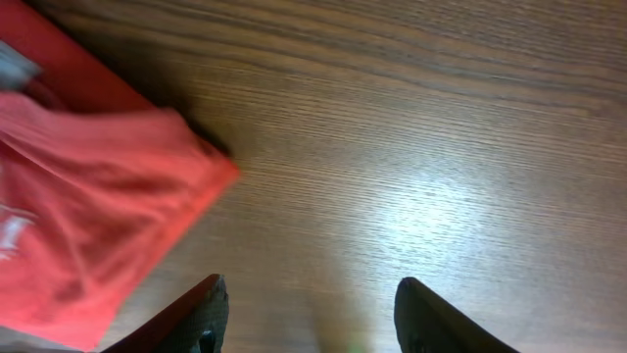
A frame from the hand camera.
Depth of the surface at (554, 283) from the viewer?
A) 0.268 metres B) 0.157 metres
A
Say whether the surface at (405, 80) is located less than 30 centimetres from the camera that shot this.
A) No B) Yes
B
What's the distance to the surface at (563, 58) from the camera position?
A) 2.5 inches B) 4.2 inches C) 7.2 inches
C
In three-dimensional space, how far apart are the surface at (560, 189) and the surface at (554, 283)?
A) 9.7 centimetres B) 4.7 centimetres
A
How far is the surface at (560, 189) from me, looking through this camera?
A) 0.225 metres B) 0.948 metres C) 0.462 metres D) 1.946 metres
A
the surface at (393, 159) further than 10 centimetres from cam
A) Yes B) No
A
